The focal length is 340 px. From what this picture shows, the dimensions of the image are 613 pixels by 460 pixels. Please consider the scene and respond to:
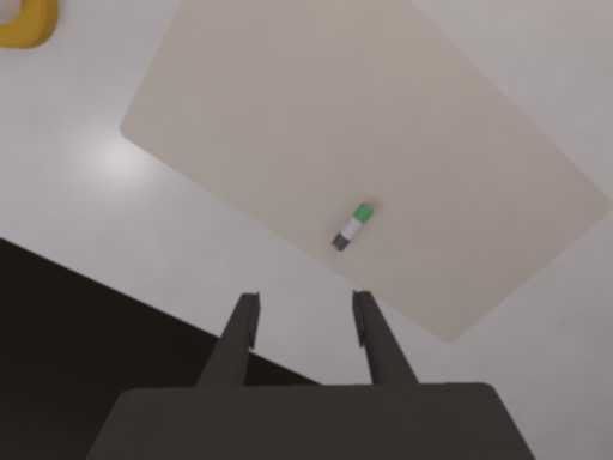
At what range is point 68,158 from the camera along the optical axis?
0.387m

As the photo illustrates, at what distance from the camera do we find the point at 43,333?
2.038 ft

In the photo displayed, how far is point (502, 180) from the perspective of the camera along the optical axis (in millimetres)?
407

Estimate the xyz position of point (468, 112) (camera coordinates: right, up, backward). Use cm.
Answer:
(17.6, 12.8, -37.2)

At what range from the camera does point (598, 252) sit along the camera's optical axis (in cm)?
45.4

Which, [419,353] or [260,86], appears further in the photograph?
[419,353]

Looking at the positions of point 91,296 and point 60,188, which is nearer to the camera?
point 60,188

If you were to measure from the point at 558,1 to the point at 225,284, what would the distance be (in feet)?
1.566

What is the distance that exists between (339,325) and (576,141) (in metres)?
0.369

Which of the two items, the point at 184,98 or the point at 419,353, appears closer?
the point at 184,98

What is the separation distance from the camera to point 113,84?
35.4 cm

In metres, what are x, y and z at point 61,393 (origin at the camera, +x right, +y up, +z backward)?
(-0.402, -0.269, -0.564)

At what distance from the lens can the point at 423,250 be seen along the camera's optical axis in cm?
44.7

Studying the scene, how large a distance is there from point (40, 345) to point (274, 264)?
0.478 meters

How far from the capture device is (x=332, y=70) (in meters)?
0.352

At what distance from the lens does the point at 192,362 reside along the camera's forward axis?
2.471 feet

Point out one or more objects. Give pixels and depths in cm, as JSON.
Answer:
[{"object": "battery", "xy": [352, 227], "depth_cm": 41.1}]

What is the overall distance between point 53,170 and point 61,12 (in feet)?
0.538
